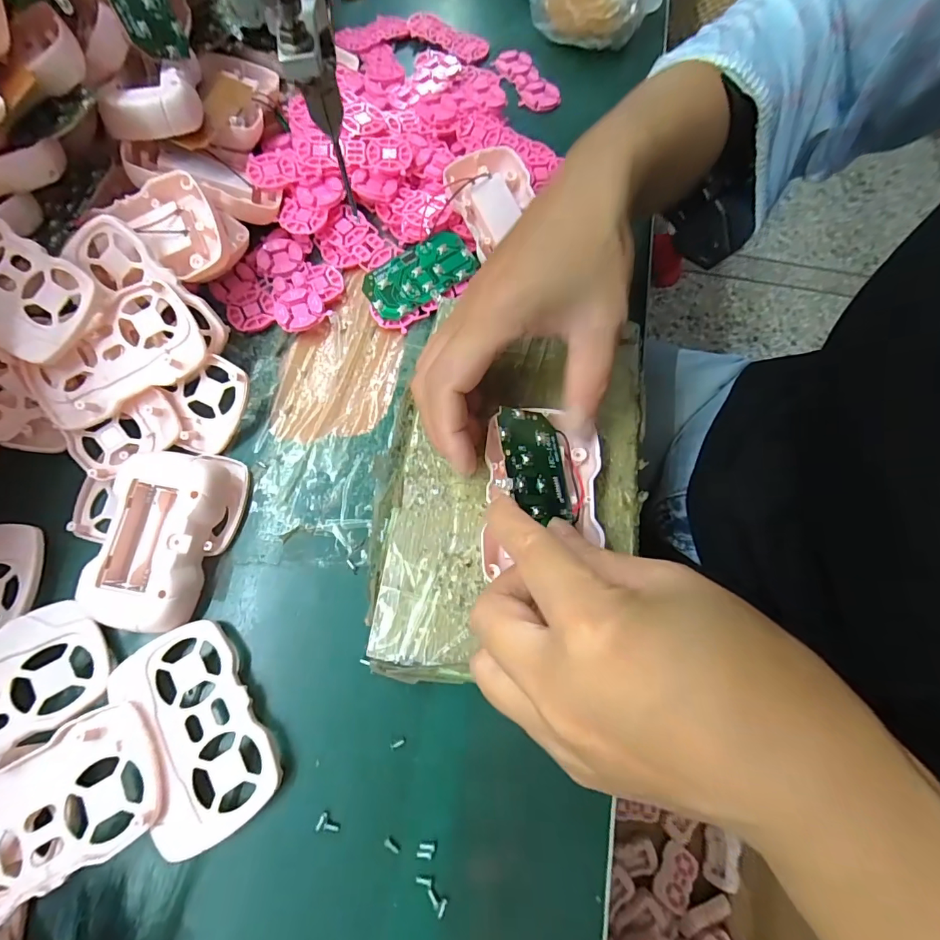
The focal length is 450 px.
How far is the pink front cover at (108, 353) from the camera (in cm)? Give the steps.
Opposite edges: (31, 395), (190, 311)
True span ≈ 9.9 cm
Apparent span = √((190 - 31)² + (395 - 311)²) = 180 px
Distance from the camera = focal length · true span / apparent span = 450 · 9.9 / 180 = 24.8 cm
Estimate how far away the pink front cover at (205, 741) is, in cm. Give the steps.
Opposite edges: (150, 642), (229, 837)
True span ≈ 9.7 cm
Apparent span = √((229 - 150)² + (837 - 642)²) = 210 px
Distance from the camera = focal length · true span / apparent span = 450 · 9.7 / 210 = 20.8 cm
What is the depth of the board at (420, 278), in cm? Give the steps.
Opposite edges: (373, 315), (473, 252)
True span ≈ 7.7 cm
Apparent span = √((473 - 373)² + (315 - 252)²) = 118 px
Distance from the camera = focal length · true span / apparent span = 450 · 7.7 / 118 = 29.4 cm
